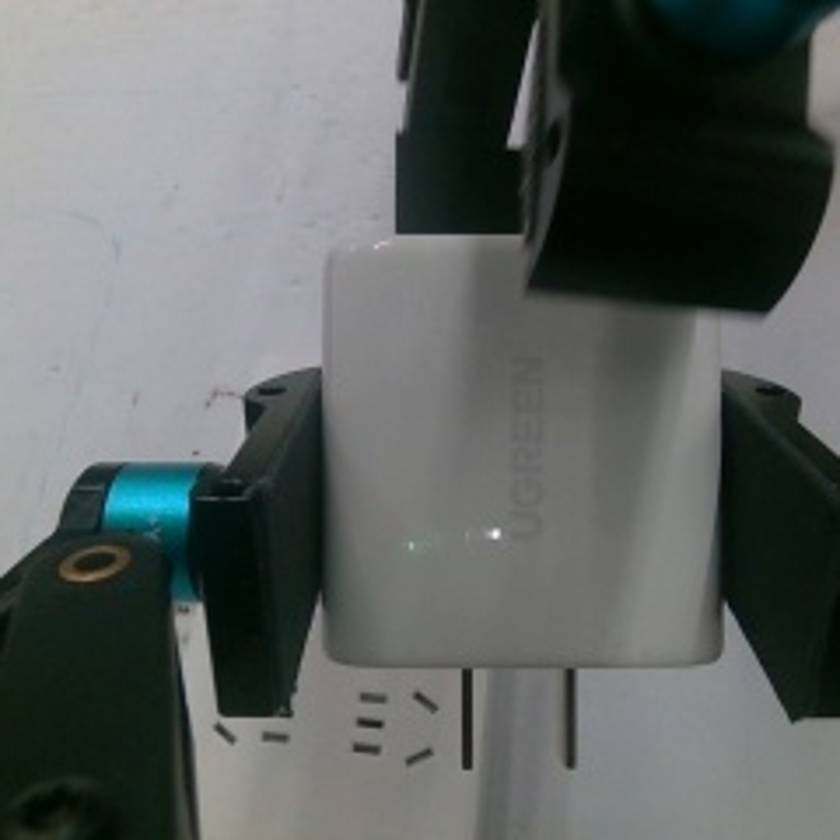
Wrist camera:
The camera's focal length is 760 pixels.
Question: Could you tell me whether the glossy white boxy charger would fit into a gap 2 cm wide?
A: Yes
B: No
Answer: B

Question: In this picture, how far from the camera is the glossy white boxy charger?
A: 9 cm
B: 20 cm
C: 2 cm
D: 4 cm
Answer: A

